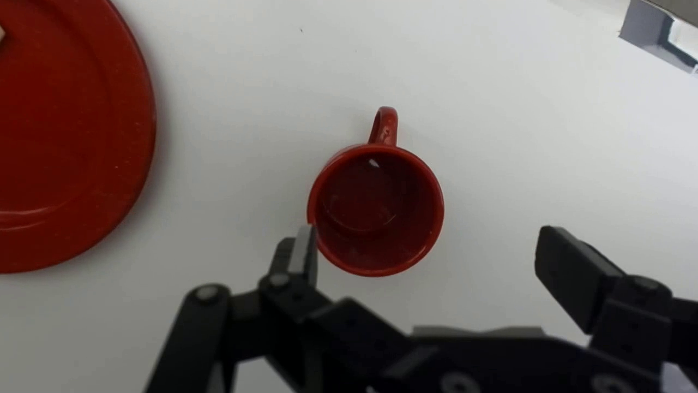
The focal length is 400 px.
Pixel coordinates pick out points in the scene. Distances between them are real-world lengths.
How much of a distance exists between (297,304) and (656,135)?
389mm

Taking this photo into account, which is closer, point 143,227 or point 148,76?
point 148,76

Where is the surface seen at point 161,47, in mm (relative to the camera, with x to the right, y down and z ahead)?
(-147, -118, 314)

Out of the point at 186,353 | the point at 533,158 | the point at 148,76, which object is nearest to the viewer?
the point at 186,353

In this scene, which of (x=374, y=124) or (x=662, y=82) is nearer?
(x=374, y=124)

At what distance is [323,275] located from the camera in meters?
0.36

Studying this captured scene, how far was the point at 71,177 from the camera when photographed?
32.7cm

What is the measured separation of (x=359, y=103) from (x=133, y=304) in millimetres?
267

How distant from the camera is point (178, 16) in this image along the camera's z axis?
0.31 metres

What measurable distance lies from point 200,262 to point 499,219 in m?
0.27

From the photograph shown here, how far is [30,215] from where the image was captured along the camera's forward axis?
33.1 cm

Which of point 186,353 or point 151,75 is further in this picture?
point 151,75

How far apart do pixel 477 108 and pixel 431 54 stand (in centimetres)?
5.9

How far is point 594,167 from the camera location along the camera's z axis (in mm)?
357

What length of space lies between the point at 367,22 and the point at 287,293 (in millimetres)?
270

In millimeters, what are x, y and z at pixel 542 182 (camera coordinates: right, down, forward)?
(173, -14, 357)

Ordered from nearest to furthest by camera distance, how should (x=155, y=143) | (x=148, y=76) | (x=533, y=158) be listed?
(x=148, y=76)
(x=155, y=143)
(x=533, y=158)

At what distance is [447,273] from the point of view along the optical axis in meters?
0.37

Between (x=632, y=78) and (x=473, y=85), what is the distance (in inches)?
5.48

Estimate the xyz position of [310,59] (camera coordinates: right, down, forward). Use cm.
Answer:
(-3.1, -11.1, 32.2)

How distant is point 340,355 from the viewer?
3.53 inches

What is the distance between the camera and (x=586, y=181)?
35.9cm

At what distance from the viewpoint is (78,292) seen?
1.156 feet
